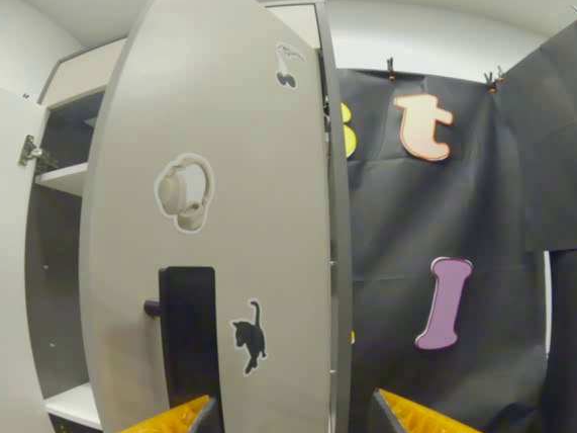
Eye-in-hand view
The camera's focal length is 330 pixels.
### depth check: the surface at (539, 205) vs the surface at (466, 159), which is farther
the surface at (466, 159)

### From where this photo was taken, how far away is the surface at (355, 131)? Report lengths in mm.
976 mm

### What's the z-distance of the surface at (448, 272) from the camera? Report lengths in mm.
838 mm

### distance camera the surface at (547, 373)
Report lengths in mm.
606 mm

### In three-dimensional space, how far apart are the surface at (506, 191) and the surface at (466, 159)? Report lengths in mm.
174 mm

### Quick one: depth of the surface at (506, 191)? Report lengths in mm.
855 mm

